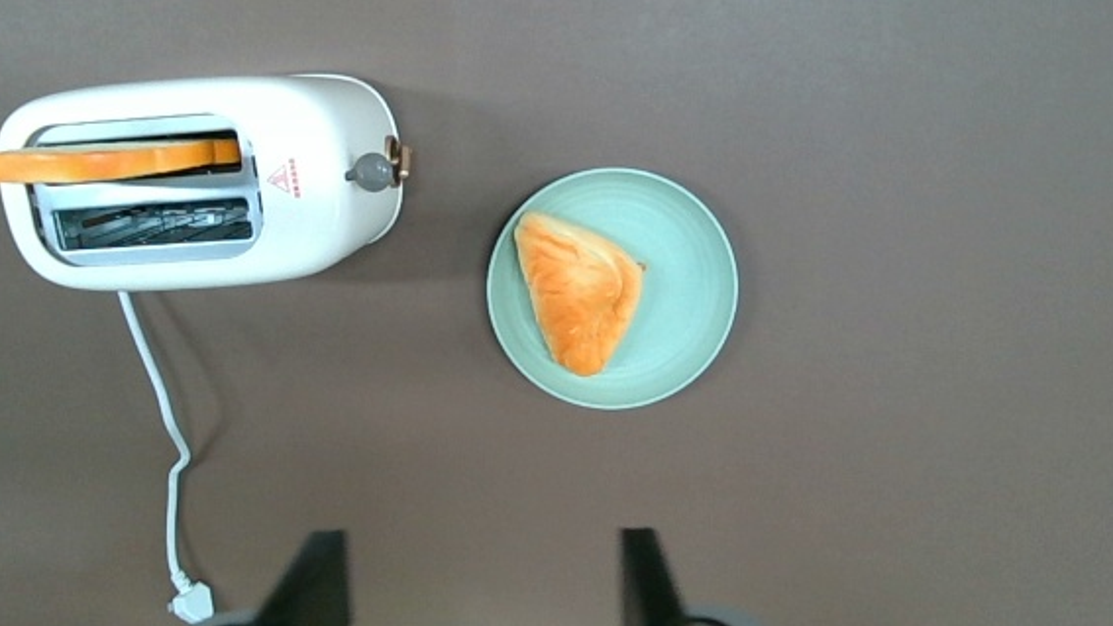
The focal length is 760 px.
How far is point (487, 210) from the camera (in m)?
0.620
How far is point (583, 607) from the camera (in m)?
0.703
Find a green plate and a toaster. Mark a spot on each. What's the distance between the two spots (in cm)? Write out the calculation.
Green plate: pixel (652, 216), depth ≈ 60.9 cm
Toaster: pixel (299, 187), depth ≈ 46.0 cm
Offset across the image ≈ 23.8 cm
Depth offset = 60.9 − 46.0 = 14.9 cm
Total distance = √(offset across the image² + depth offset²) = √(23.8² + 14.9²) = 28.1 cm
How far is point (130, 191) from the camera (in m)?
0.469
